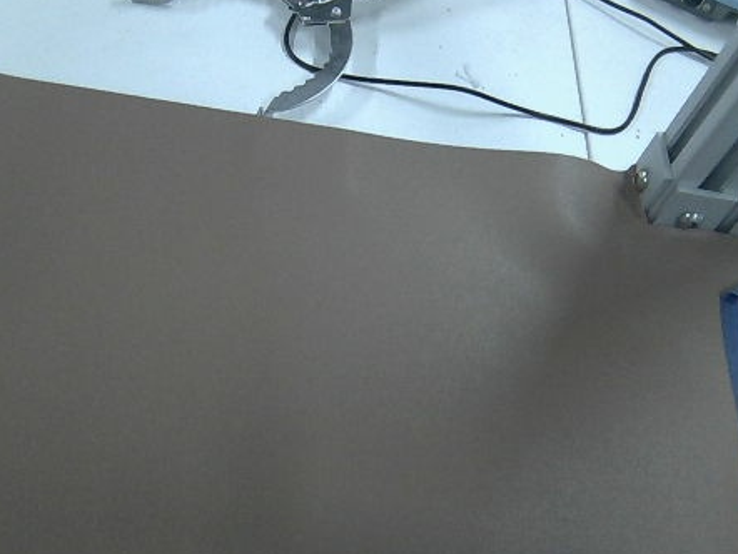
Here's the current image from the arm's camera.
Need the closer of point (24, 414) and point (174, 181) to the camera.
point (24, 414)
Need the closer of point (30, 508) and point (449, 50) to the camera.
point (30, 508)
